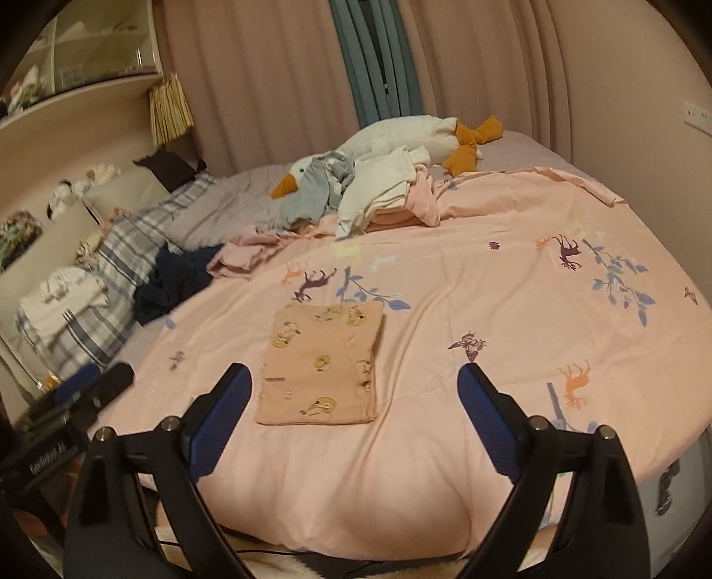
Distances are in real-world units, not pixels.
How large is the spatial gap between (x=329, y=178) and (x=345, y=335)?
58.0 centimetres

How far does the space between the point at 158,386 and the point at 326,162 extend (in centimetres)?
81.4

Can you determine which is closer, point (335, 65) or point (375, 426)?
point (375, 426)

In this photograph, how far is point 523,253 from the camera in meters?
0.50

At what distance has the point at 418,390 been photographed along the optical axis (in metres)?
0.34

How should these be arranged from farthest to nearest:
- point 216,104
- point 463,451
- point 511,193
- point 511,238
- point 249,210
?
point 216,104 → point 249,210 → point 511,193 → point 511,238 → point 463,451

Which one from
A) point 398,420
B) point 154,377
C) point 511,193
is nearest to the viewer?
point 398,420

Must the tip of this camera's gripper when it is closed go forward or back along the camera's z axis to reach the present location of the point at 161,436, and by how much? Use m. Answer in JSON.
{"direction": "back", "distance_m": 0.072}

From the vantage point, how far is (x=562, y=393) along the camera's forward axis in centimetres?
26.2

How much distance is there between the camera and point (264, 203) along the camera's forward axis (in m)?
0.93

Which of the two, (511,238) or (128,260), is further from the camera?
(128,260)

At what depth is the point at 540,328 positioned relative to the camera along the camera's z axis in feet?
1.16

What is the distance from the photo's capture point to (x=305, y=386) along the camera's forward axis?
36.5 cm

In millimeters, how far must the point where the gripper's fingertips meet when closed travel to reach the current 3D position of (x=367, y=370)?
233

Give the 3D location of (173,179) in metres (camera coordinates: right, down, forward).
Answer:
(-0.978, -0.589, 1.124)

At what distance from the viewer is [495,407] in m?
0.08

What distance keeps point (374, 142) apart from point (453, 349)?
2.646ft

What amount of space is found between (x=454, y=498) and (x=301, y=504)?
174 millimetres

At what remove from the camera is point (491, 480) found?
21.5cm

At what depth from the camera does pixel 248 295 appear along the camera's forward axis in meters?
0.61

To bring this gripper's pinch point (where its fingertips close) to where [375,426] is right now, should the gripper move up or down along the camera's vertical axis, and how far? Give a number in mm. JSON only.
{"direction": "down", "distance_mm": 132}

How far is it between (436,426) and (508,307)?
0.786 feet

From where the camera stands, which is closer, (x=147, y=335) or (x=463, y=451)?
(x=463, y=451)

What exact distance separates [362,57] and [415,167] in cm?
95.2

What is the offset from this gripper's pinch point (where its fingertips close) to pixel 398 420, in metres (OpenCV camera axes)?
(0.050, 0.124, 0.174)

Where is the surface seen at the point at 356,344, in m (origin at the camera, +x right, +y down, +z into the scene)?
(0.000, 0.078, 0.380)

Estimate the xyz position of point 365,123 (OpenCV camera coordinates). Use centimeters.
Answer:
(4.8, -88.6, 125.6)
